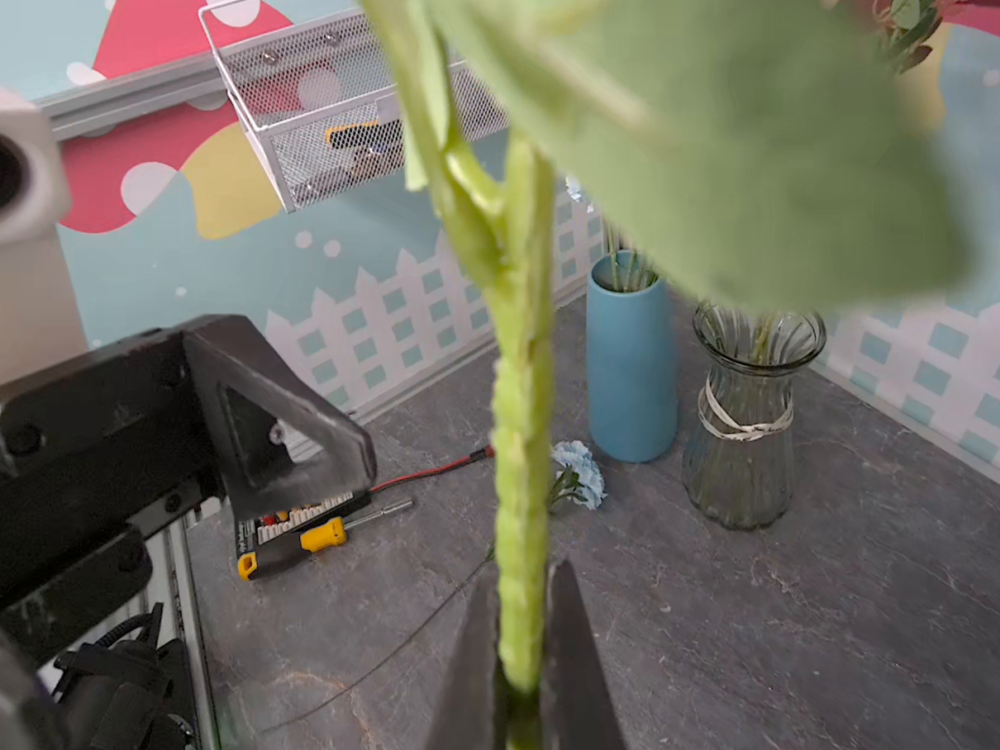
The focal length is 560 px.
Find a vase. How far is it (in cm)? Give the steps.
Position in the image: (630, 352)
Opposite edges: (586, 359), (675, 356)
Size in pixels = √((675 − 586)² + (359 − 356)²) = 89 px
Physical size ≈ 8.8 cm
Depth = focal length × physical size / size in pixels = 560 × 8.8 / 89 = 55.4 cm
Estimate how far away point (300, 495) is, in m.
0.175
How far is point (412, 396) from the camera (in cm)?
74.4
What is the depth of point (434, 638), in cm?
51.1
